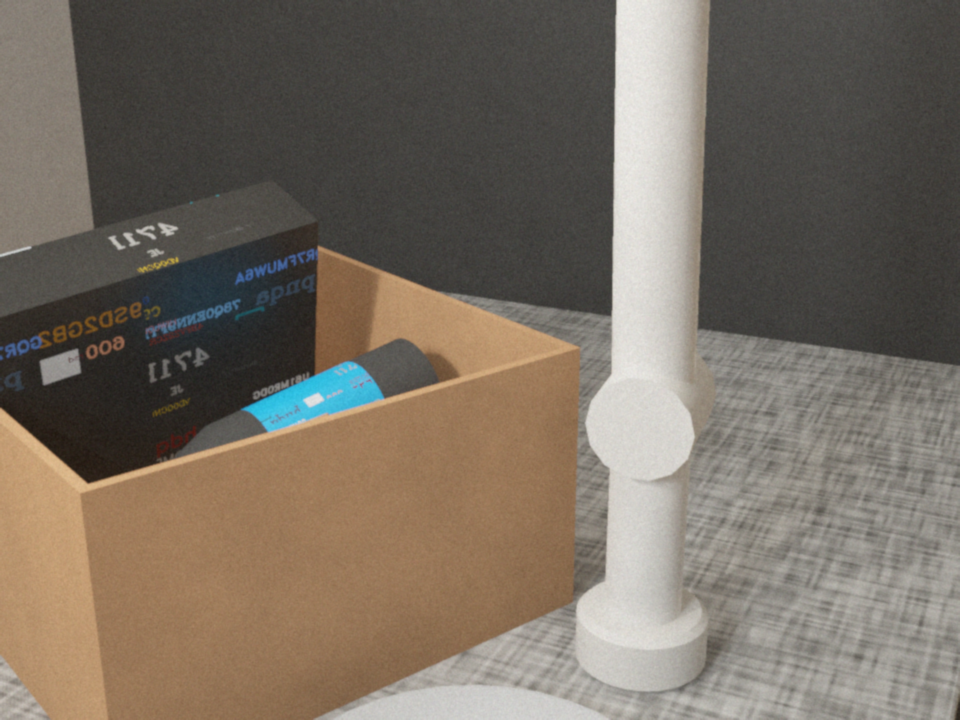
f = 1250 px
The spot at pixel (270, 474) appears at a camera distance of 0.612 m.
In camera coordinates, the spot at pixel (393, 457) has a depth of 0.659 m.
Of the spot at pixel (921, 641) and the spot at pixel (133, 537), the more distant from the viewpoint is the spot at pixel (921, 641).
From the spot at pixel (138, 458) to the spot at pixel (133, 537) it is 0.230 m.
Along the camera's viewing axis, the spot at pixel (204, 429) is 0.732 m out.
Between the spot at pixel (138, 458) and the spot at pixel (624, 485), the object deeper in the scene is the spot at pixel (138, 458).
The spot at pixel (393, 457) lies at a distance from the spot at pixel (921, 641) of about 0.340 m.
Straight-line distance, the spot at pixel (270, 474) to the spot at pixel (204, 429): 0.134 m.
